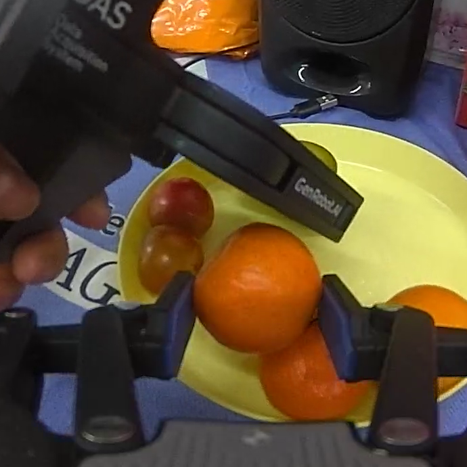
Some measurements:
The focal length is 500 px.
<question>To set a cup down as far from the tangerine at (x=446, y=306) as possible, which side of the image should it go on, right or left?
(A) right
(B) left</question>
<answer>(B) left</answer>
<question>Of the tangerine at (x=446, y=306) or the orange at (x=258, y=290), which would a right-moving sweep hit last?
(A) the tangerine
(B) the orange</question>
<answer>(A) the tangerine</answer>
